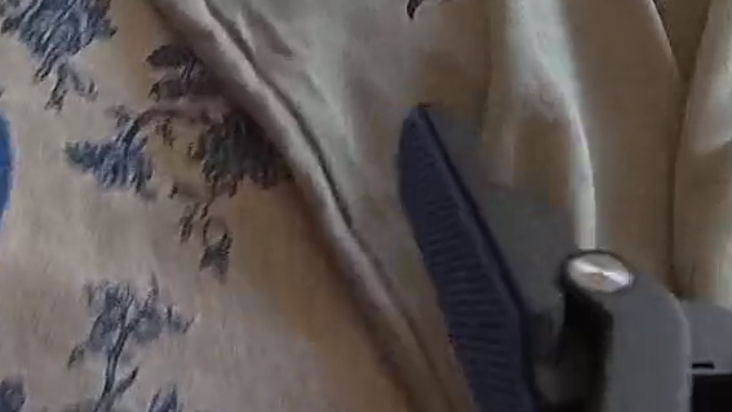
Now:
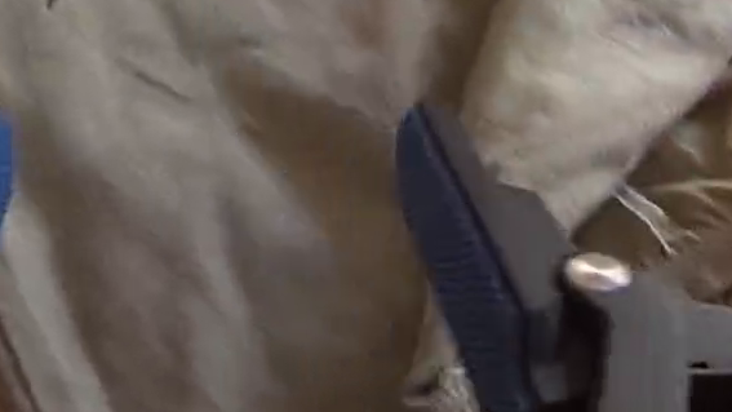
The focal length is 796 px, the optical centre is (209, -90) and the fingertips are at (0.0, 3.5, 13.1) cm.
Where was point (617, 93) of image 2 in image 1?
out of view
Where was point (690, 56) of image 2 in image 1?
out of view
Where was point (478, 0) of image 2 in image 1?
[678, 10]
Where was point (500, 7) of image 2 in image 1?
[712, 12]
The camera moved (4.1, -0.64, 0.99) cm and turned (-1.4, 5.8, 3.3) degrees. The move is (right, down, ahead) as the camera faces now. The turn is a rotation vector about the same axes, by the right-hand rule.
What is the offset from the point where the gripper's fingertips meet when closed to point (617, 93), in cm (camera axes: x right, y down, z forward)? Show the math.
In image 1: out of view, so can't triangulate
Depth by eye ≈ 15.3 cm
Right of the camera ≈ 8.8 cm
Down from the camera ≈ 4.0 cm
From the fingertips = (right, down, depth) - fingertips = (8.8, 4.0, 15.3) - (0.0, 3.5, 13.1) = (8.8, 0.5, 2.2) cm
Between the fingers? no
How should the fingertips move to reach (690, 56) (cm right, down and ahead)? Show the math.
In image 1: out of view, so can't triangulate
Depth by eye ≈ 16.5 cm
Right of the camera ≈ 11.6 cm
Down from the camera ≈ 3.5 cm
From the fingertips = (right, down, depth) - fingertips = (11.6, 3.5, 16.5) - (0.0, 3.5, 13.1) = (11.6, 0.0, 3.4) cm
Between the fingers? no
